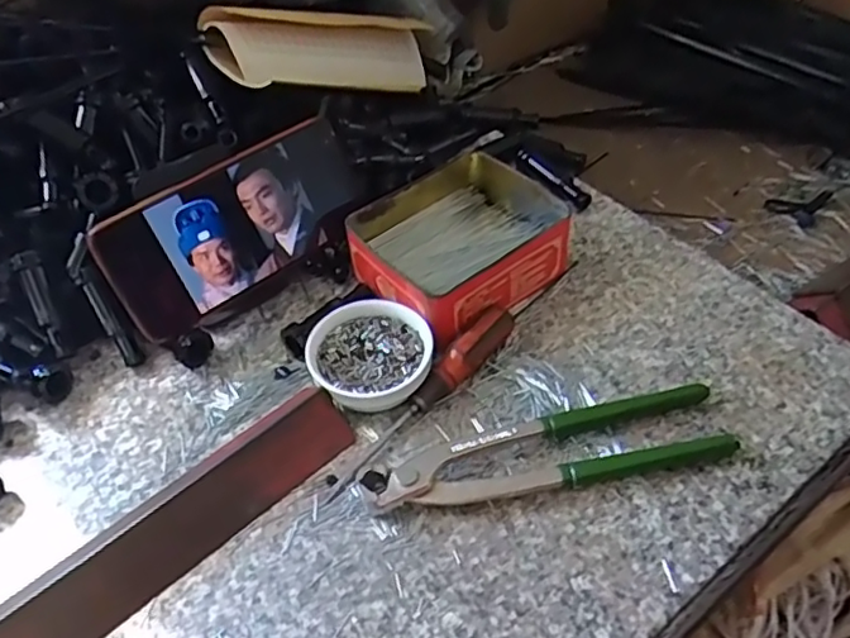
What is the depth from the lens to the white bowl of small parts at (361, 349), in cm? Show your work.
Edge pixels: (304, 354), (434, 354)
True span across the view ≈ 7.7 cm
Span in pixels = 434 - 304 = 130 px
Focal length ≈ 710 px
Depth = focal length * true span / span in pixels = 710 * 7.7 / 130 = 42.1 cm
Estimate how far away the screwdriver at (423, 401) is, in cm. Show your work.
Edge pixels: (510, 312), (327, 495)
True span across the view ≈ 14.6 cm
Span in pixels = sqrt((510 - 327)^2 + (495 - 312)^2) = 259 px
Depth = focal length * true span / span in pixels = 710 * 14.6 / 259 = 40.0 cm
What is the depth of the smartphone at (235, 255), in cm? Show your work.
Edge pixels: (116, 296), (357, 173)
True span across the view ≈ 17.1 cm
Span in pixels = sqrt((357 - 116)^2 + (296 - 173)^2) = 271 px
Depth = focal length * true span / span in pixels = 710 * 17.1 / 271 = 44.8 cm
